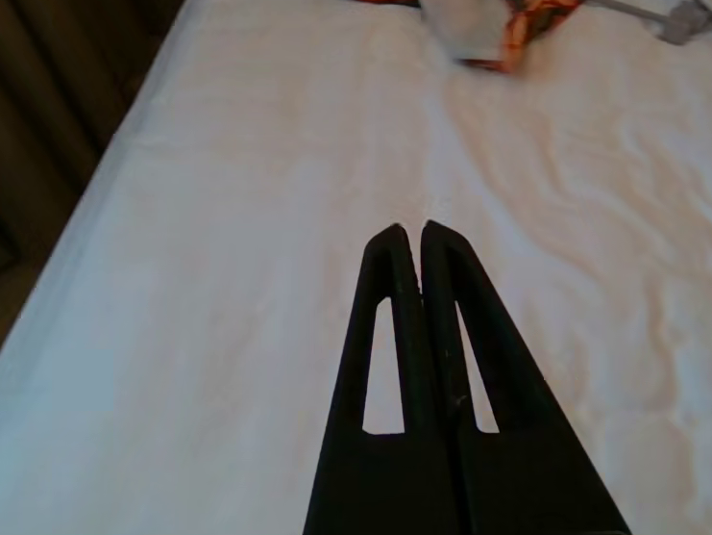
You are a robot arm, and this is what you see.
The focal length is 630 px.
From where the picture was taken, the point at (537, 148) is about 0.601 meters away.
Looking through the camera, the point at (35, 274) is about 1.390 meters away.
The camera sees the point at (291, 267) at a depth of 0.540 meters.
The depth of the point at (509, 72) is 0.648 meters.
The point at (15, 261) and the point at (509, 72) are 1.210 meters apart.
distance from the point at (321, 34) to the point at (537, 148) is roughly 0.312 meters
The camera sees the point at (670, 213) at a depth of 0.536 meters.
